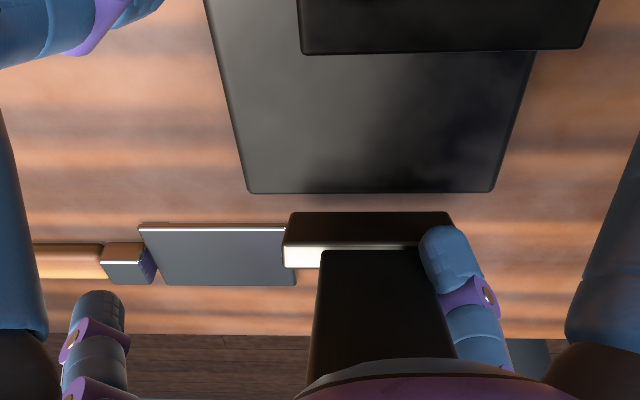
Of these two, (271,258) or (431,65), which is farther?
(271,258)

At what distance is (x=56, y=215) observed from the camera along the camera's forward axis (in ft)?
1.021

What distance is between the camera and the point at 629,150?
0.253m

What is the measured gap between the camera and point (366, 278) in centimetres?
20.5

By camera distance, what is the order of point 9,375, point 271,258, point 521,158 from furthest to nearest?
1. point 271,258
2. point 521,158
3. point 9,375

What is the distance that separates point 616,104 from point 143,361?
2561 mm

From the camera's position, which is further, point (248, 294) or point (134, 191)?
point (248, 294)

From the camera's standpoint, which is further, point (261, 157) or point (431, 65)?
point (261, 157)

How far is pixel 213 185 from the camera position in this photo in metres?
0.285

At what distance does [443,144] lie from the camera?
0.783 ft

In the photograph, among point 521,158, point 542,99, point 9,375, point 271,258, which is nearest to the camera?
point 9,375

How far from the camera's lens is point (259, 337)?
7.096 ft

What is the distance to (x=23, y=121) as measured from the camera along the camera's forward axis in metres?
0.254

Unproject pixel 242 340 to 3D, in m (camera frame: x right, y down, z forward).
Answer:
(-0.357, 0.647, 2.192)

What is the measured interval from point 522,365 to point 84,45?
2.544ft

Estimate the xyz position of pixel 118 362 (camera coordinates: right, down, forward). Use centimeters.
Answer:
(-7.6, 6.1, 17.9)

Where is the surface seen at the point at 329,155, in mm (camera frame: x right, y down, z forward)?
(5, -23, 247)

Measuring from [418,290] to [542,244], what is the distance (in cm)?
16.1

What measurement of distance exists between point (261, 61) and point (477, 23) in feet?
0.345

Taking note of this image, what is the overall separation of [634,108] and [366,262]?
0.152m

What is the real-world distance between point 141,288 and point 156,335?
1.991 metres

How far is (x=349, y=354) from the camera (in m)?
0.157

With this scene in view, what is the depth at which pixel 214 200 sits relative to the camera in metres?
0.295
